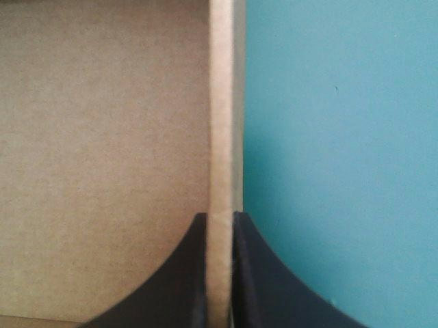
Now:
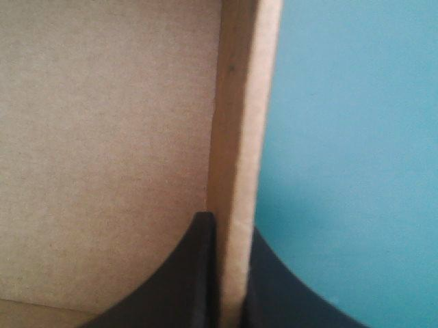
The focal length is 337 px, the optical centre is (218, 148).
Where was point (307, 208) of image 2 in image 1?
[317, 232]
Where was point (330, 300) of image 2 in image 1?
[331, 297]
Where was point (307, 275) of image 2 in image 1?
[316, 278]
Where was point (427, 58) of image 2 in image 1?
[396, 142]
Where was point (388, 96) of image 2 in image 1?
[370, 164]
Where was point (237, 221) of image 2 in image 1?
moved
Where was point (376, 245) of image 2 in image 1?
[363, 261]
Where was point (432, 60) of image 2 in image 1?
[399, 144]
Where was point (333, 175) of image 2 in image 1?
[334, 212]
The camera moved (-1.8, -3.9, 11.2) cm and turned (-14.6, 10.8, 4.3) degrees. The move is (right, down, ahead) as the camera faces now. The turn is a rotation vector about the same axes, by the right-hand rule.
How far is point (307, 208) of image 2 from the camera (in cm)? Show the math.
Match in image 1: (317, 232)
Lens distortion: small
Without the rotation = (317, 232) rotated by (14.6, -10.8, -4.3) degrees = (251, 138)
Disparity in y = 138 - 208 = -70 px
Pixels from centre = 138 - 148 = -10 px
Depth = (focal length * move down - pixels from centre * move ahead) / disparity = (337 * (-3.9) - (-10) * 11.2) / (-70) = (-1314.3 - (-112)) / (-70) = -1202.3 / (-70) = 17.2 cm
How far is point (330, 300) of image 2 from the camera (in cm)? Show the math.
Match in image 1: (331, 297)
Lens distortion: small
Without the rotation = (331, 297) rotated by (14.6, -10.8, -4.3) degrees = (265, 193)
Disparity in y = 193 - 300 = -107 px
Pixels from centre = 193 - 148 = 45 px
Depth = (focal length * move down - pixels from centre * move ahead) / disparity = (337 * (-3.9) - 45 * 11.2) / (-107) = (-1314.3 - 504) / (-107) = -1818.3 / (-107) = 17.0 cm
